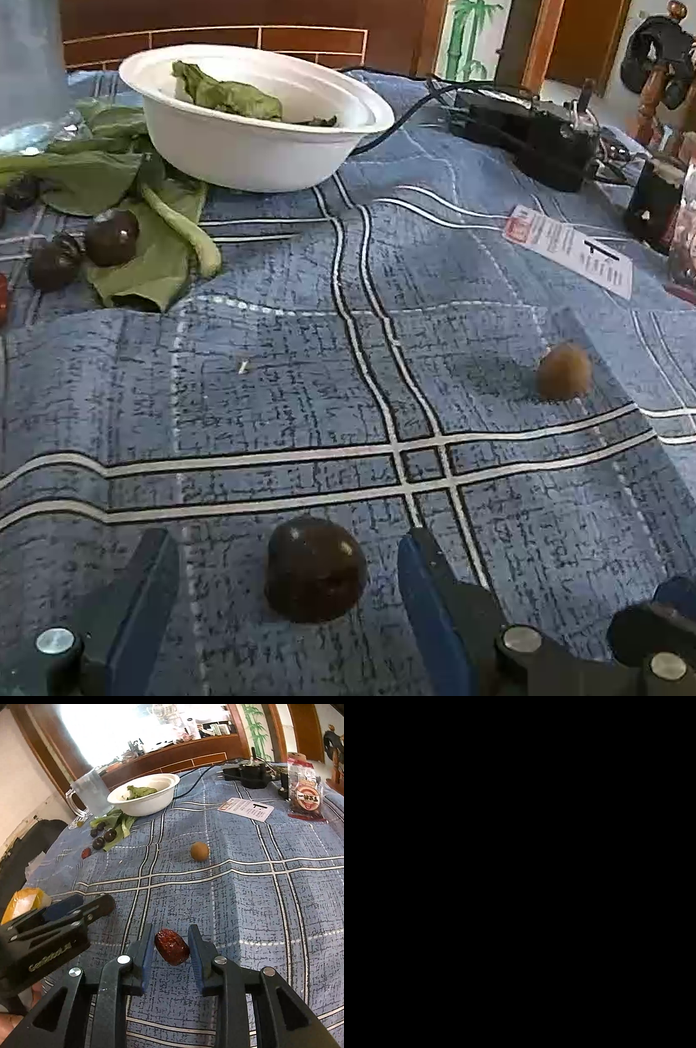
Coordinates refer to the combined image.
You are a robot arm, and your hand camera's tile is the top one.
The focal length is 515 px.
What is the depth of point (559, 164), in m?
0.303
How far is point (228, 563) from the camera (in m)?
0.137
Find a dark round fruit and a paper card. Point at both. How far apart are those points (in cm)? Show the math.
Dark round fruit: at (315, 570), depth ≈ 12.4 cm
Paper card: at (568, 249), depth ≈ 26.1 cm
Offset across the image ≈ 20.6 cm
Depth offset = 26.1 - 12.4 = 13.7 cm
Straight-line distance = sqrt(offset across the image^2 + depth offset^2) = sqrt(20.6^2 + 13.7^2) = 24.7 cm
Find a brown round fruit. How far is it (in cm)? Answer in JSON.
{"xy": [563, 371], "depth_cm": 17.7}
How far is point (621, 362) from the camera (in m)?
0.204
